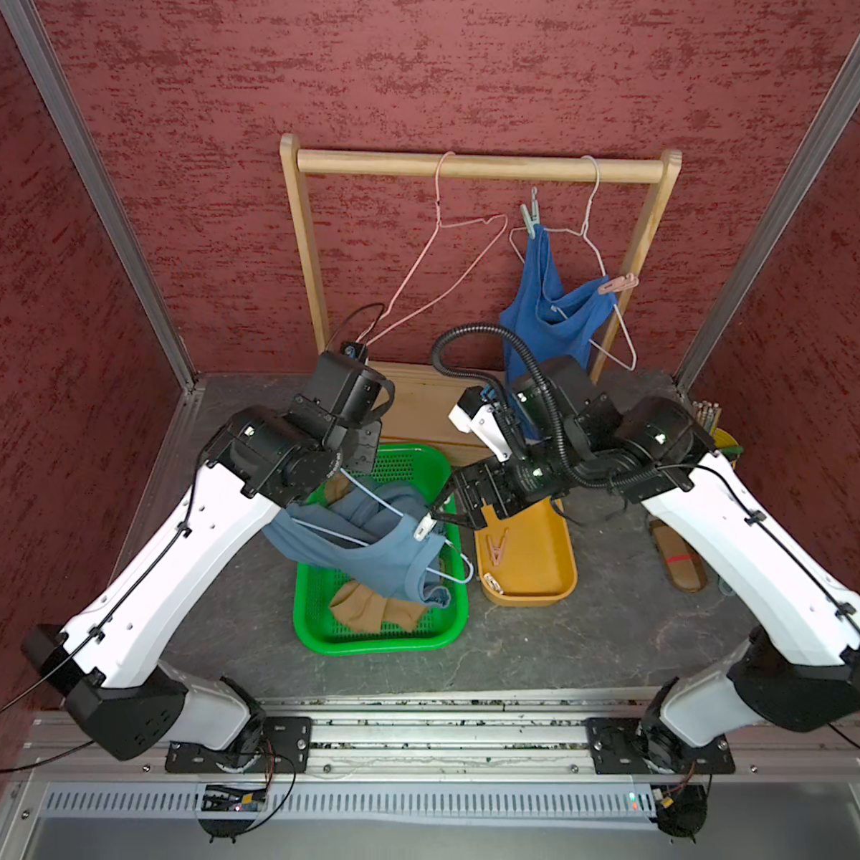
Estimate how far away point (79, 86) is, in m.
0.794
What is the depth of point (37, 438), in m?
0.771
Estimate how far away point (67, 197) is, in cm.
84.4
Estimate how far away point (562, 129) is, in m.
0.833
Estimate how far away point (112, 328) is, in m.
0.963
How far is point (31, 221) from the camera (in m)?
0.764
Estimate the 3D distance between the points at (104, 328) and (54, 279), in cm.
14.2
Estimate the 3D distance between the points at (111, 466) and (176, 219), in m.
0.471
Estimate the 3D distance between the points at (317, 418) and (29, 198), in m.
0.634
